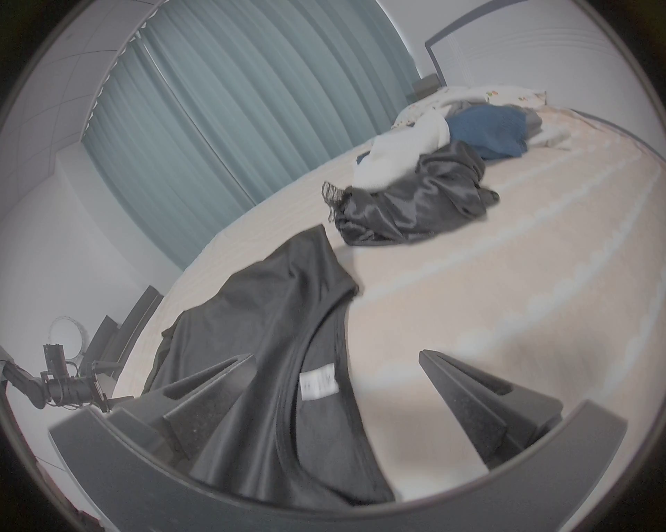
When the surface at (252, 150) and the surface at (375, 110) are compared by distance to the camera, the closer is the surface at (375, 110).
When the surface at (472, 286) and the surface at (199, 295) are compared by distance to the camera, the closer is the surface at (472, 286).
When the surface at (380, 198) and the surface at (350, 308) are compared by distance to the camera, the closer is the surface at (350, 308).
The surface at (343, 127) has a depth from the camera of 44.7 inches.
